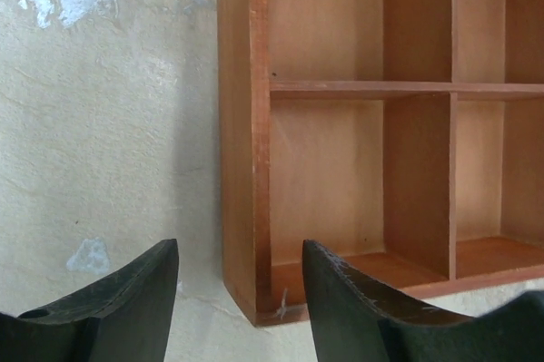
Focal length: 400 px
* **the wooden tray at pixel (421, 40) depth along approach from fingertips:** 8 cm.
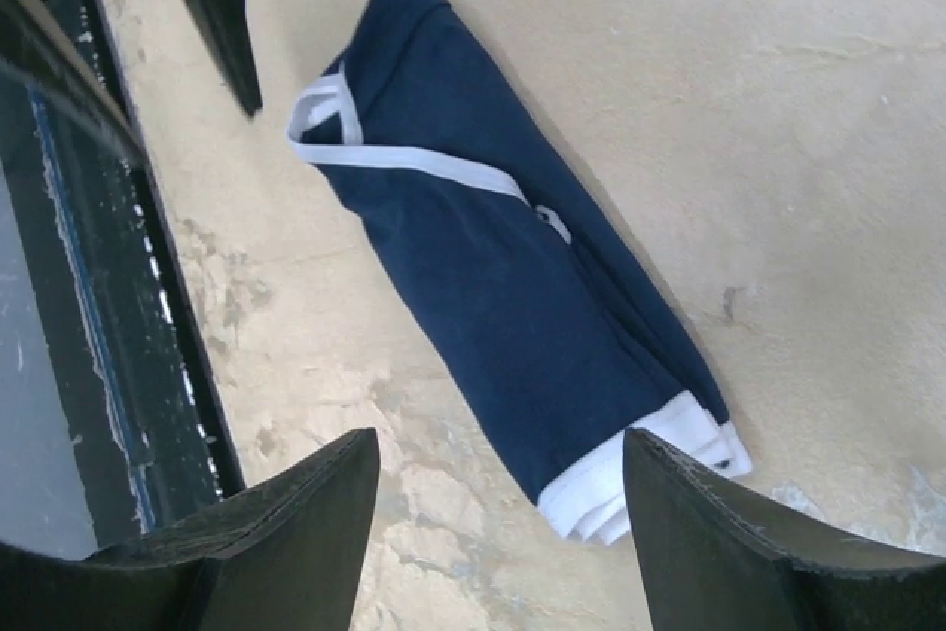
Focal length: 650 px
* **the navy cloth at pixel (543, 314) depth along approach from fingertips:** 7 cm.
